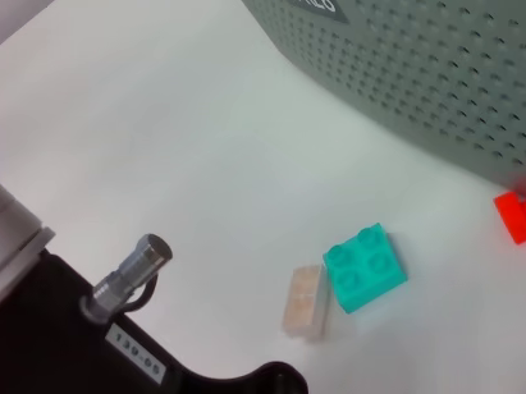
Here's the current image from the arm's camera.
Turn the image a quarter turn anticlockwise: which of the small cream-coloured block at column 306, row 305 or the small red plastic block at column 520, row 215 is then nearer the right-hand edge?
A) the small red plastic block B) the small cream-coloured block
B)
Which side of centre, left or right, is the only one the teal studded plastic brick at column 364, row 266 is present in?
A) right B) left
A)
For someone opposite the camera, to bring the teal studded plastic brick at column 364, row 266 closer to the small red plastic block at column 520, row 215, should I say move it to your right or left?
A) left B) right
A)
